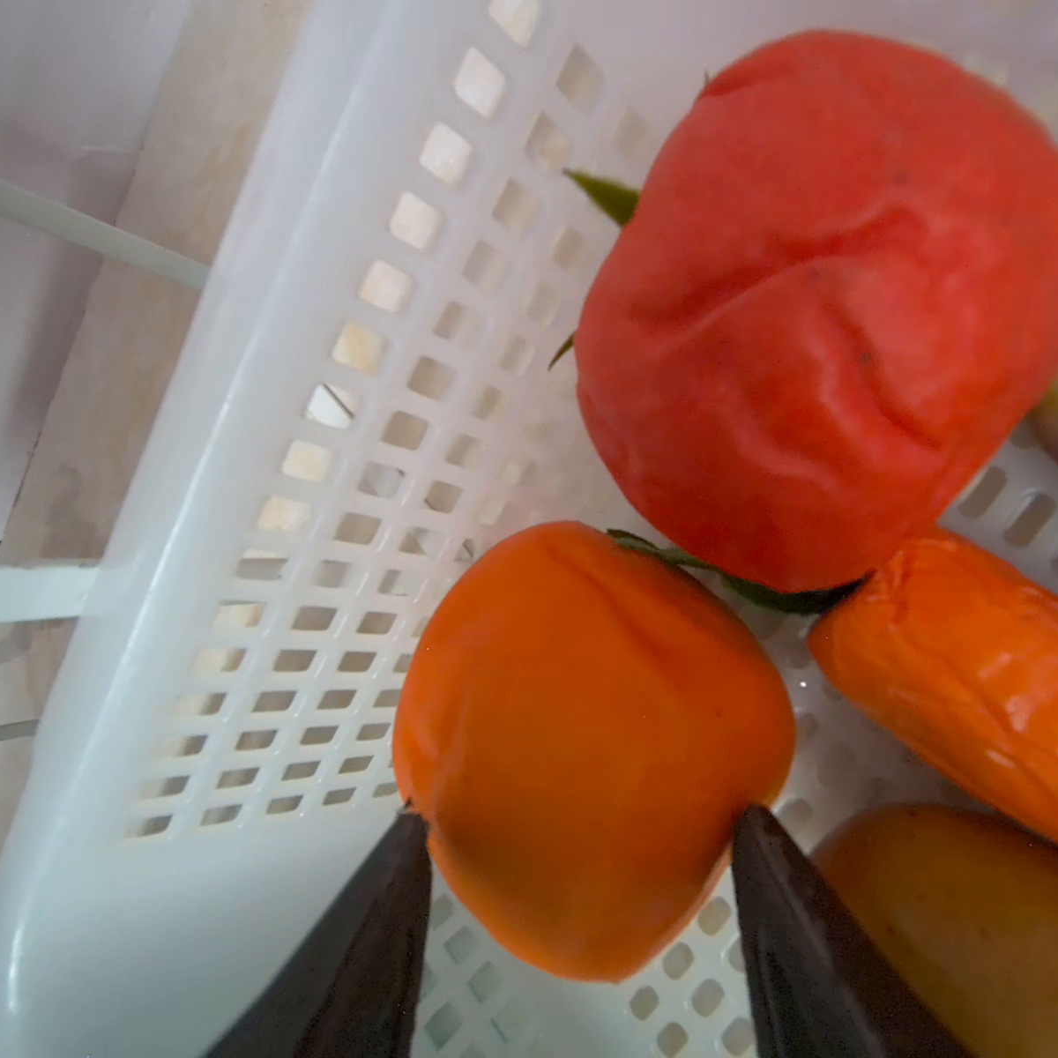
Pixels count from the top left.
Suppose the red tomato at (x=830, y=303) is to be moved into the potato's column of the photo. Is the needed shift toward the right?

yes

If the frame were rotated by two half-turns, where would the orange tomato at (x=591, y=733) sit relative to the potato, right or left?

left

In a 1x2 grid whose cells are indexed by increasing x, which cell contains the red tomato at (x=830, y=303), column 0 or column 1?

column 1

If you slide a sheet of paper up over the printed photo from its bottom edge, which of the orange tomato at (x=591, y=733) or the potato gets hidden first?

the potato

